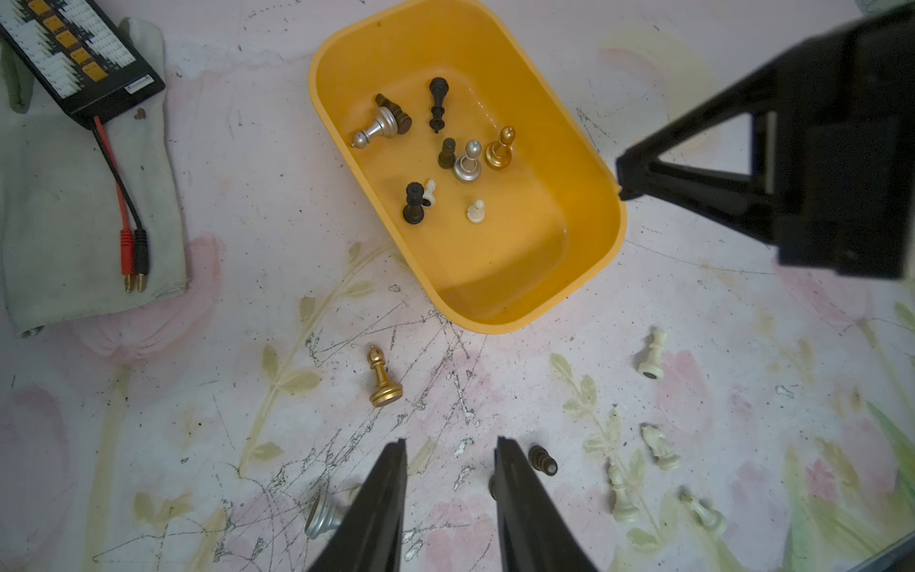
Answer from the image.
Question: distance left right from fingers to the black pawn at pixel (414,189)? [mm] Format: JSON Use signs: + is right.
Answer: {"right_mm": -27}

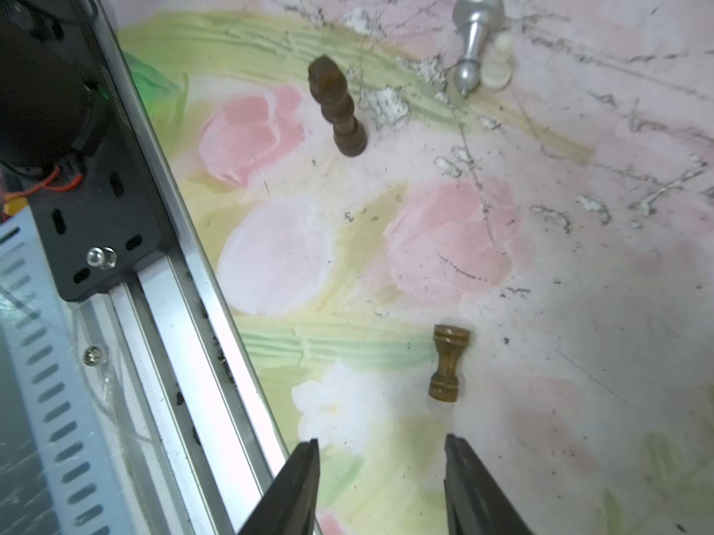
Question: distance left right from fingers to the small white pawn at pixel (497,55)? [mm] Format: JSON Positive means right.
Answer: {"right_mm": 62}

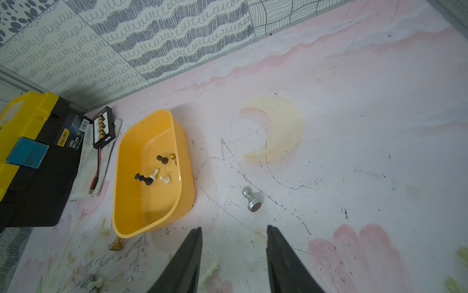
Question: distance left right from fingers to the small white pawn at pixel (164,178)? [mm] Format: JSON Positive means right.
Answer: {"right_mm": -156}

